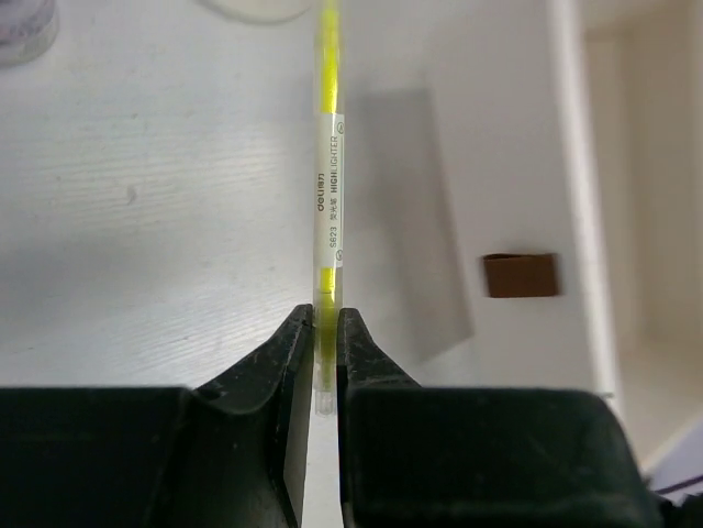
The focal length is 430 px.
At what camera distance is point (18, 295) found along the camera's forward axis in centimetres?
20.8

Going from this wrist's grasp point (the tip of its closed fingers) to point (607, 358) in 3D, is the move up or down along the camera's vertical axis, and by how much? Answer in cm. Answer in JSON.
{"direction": "down", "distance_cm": 2.5}

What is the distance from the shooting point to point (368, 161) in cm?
30.8

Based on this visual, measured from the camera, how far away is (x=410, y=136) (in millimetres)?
327

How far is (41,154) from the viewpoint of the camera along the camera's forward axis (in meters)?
0.209

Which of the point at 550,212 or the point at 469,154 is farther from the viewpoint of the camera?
the point at 469,154

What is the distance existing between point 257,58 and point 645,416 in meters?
0.313

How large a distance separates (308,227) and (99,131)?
130mm

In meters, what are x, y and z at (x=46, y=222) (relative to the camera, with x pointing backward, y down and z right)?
(-0.212, -0.023, -0.147)

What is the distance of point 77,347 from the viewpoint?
22.2cm

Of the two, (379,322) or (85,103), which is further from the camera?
(379,322)

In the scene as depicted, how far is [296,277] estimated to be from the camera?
0.934ft

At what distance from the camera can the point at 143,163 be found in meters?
0.233

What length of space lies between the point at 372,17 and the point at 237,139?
0.138 metres

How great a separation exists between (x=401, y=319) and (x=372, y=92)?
16.8 centimetres

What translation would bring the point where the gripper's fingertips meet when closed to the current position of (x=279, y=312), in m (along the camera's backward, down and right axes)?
(-0.131, 0.012, -0.036)

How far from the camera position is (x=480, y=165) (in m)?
0.212

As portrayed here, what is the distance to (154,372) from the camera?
243mm

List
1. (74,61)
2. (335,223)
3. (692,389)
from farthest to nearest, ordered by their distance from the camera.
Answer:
(692,389), (74,61), (335,223)

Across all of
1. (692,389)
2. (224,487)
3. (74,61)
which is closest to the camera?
(224,487)

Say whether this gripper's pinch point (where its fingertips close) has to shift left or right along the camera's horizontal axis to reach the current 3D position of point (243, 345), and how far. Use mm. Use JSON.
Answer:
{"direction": "left", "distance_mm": 57}

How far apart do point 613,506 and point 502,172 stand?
0.193 m

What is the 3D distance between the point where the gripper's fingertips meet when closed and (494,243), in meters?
0.111

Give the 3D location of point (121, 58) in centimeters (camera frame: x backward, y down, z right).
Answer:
(-22.4, -11.0, -11.6)

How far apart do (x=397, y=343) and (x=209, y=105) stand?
21.1cm

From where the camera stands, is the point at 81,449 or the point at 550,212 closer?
the point at 81,449

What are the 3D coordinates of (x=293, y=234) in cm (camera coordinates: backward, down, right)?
(-28.2, -2.2, -3.2)
